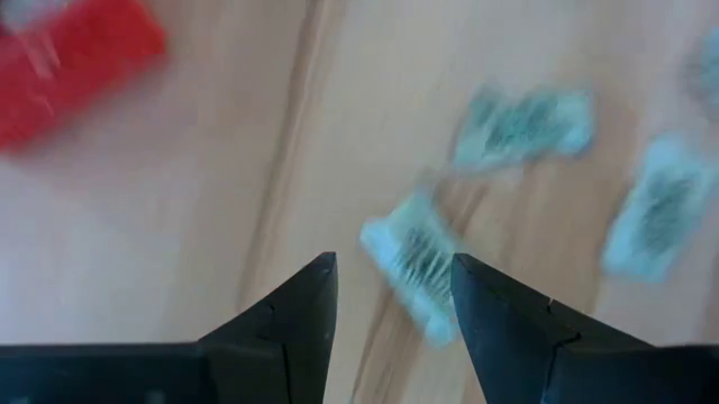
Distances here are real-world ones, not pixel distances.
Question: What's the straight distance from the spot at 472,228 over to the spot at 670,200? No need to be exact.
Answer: The 3D distance between the spot at 472,228 and the spot at 670,200 comes to 0.08 m.

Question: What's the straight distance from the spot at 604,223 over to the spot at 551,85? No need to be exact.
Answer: The 3D distance between the spot at 604,223 and the spot at 551,85 comes to 0.06 m.

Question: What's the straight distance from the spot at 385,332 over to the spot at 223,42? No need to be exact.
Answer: The 3D distance between the spot at 385,332 and the spot at 223,42 comes to 0.14 m.

